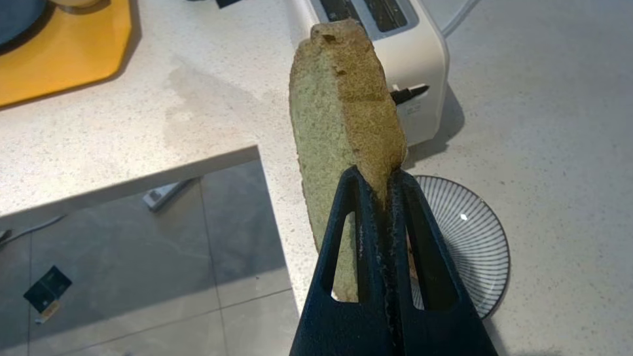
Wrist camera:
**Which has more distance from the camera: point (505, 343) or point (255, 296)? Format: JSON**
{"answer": "point (255, 296)"}

